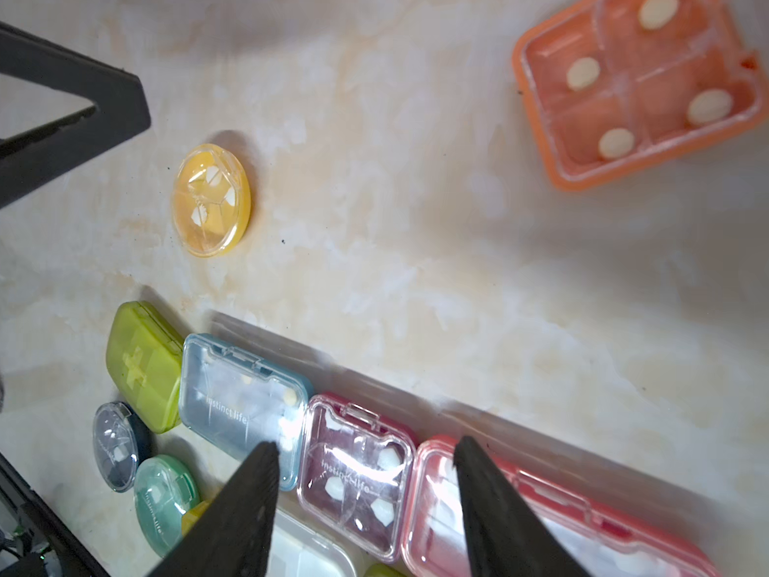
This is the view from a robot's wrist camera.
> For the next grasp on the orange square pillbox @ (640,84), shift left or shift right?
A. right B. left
A.
